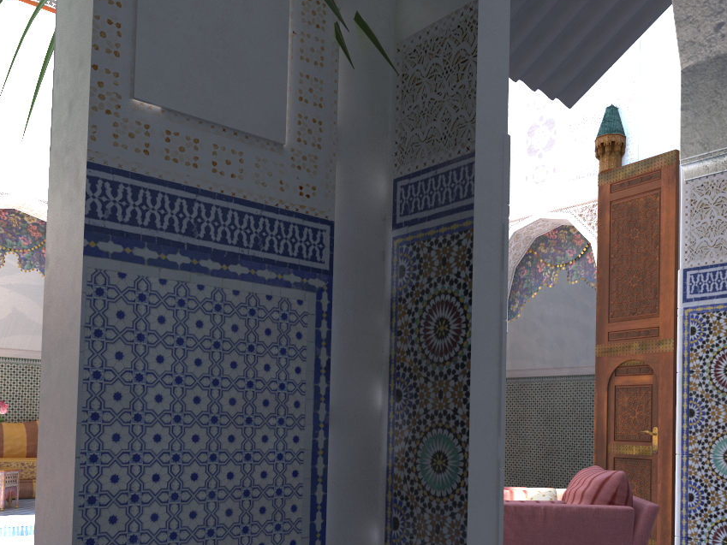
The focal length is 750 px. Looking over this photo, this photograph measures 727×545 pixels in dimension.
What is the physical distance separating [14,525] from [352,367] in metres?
4.73

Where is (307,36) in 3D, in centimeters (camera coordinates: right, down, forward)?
(-9, -40, 137)

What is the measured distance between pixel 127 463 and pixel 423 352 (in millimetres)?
530

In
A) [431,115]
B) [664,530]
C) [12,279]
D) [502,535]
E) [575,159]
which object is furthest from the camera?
[12,279]

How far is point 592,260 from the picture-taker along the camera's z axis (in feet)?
17.7

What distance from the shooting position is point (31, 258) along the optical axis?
227 inches

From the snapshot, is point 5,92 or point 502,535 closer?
point 502,535

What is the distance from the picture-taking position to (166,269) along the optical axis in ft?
3.73

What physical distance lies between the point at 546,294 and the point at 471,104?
7103mm

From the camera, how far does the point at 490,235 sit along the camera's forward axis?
117 cm

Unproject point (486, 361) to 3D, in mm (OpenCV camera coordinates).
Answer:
(187, 134, 1129)

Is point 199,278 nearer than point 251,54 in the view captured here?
Yes

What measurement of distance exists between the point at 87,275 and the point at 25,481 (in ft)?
21.4

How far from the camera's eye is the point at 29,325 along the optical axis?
24.9 feet

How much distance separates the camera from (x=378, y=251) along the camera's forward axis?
4.66 feet

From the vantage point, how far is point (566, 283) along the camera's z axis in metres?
7.99

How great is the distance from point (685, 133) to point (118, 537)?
6.02ft

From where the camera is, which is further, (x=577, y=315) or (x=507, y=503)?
(x=577, y=315)

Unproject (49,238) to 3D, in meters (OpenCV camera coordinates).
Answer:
(-0.41, -0.04, 1.02)

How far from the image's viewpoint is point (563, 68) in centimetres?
296

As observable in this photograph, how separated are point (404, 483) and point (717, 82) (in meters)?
1.48

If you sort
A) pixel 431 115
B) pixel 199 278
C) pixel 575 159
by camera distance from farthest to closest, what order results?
pixel 575 159 > pixel 431 115 > pixel 199 278

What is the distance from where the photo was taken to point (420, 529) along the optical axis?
1246mm
